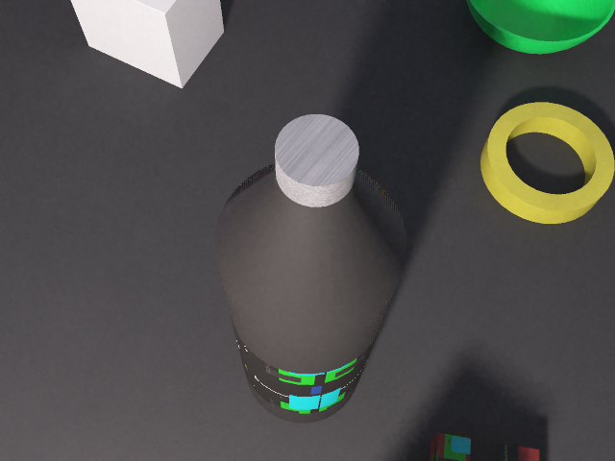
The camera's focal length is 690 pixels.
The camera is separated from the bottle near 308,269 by 27.7 centimetres.
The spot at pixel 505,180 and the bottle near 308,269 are 34.2 centimetres apart.
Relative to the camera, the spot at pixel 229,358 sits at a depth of 52.8 centimetres.
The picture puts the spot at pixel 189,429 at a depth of 50.6 centimetres.
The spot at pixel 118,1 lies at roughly 56.1 centimetres from the camera.
